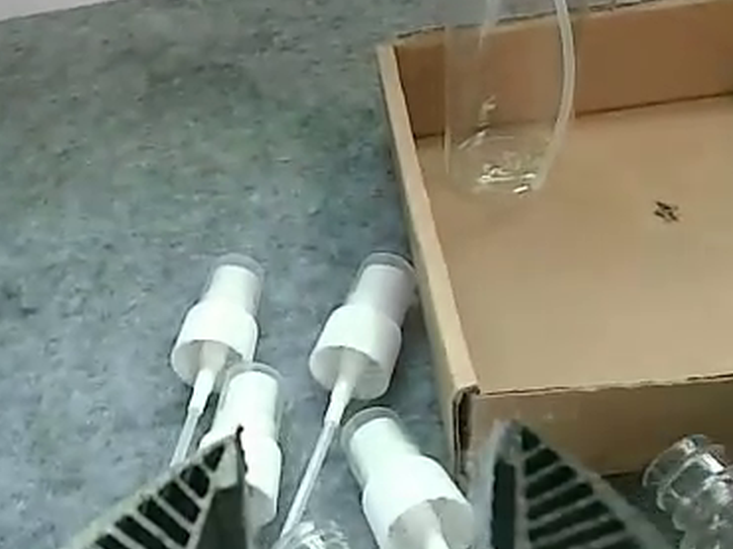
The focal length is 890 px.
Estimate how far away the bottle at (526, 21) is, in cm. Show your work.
Actual span: about 3.7 cm
Endpoints: (445, 16), (573, 24)
Span in the image = sqrt((573 - 445)^2 + (24 - 16)^2) = 128 px
Depth = focal length * actual span / span in the image = 890 * 3.7 / 128 = 25.7 cm
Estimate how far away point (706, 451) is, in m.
0.199
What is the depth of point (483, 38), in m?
0.266
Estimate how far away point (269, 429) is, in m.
0.234
